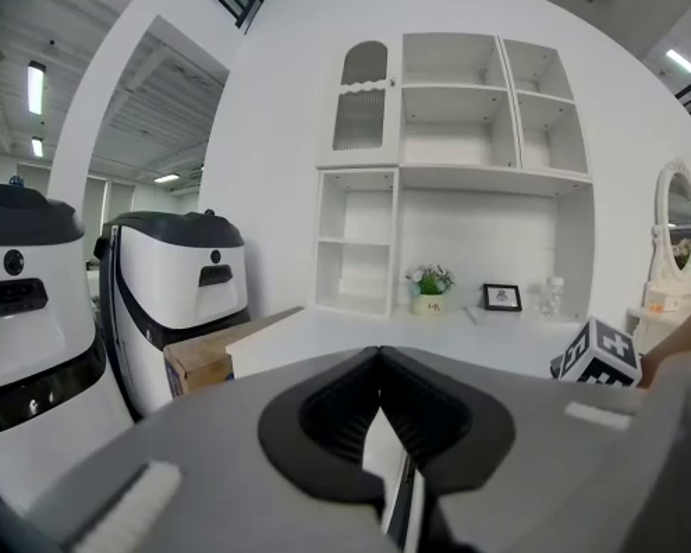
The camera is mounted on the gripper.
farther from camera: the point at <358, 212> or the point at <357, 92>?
It's the point at <358, 212>.
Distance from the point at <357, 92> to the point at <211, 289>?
Best guess: 943 mm.
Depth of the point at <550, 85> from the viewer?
Approximately 418 mm.
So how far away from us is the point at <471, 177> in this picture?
It's about 592 mm away.
